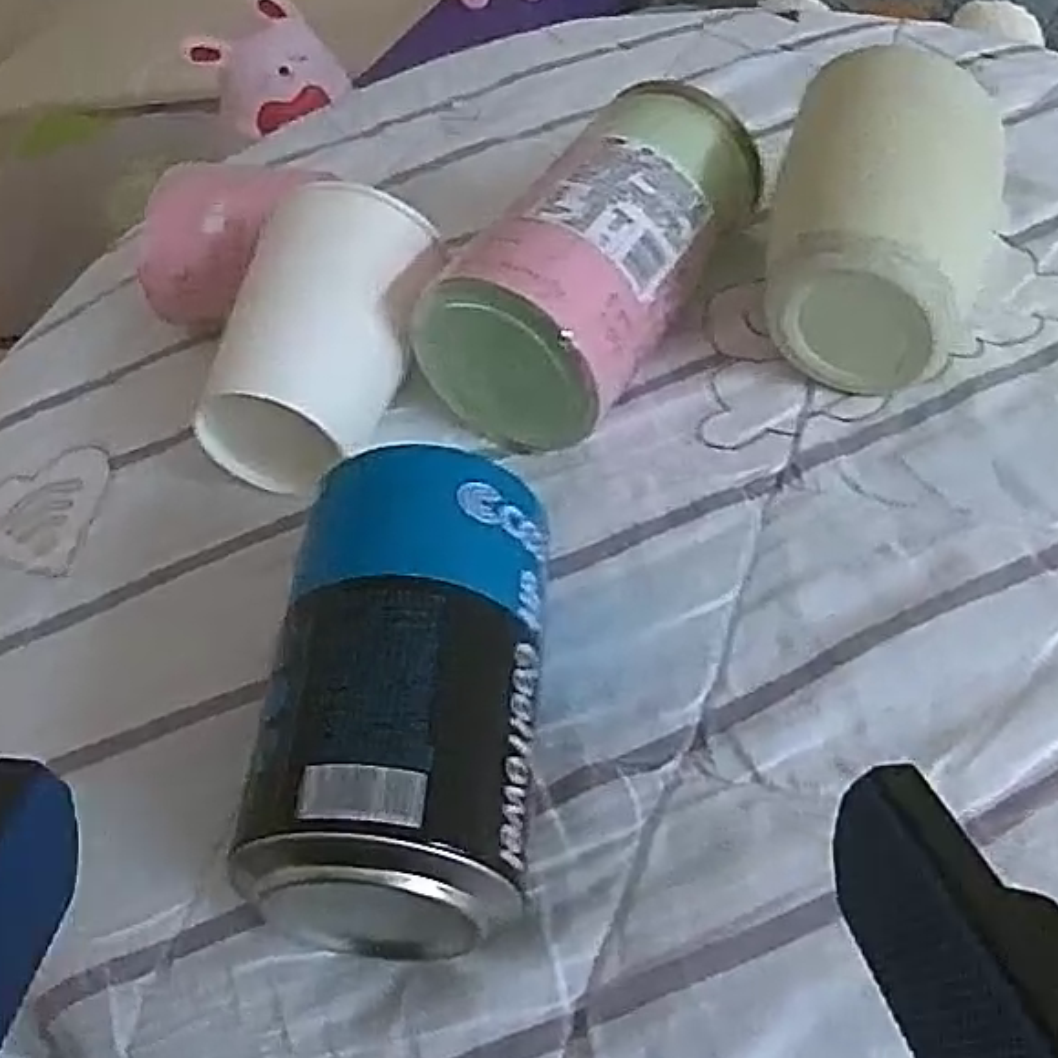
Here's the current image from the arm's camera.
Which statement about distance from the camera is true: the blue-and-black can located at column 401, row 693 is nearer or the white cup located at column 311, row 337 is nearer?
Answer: The blue-and-black can is nearer.
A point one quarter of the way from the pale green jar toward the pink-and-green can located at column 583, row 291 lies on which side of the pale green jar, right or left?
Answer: Left.
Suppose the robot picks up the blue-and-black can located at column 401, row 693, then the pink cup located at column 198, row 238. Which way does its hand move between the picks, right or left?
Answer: Left.
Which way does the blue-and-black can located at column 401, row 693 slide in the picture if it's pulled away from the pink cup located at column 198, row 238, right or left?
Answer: Right.
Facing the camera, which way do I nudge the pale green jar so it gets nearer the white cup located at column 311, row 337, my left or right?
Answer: Right.
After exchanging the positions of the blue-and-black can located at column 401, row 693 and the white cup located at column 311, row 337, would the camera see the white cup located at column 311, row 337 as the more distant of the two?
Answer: No.
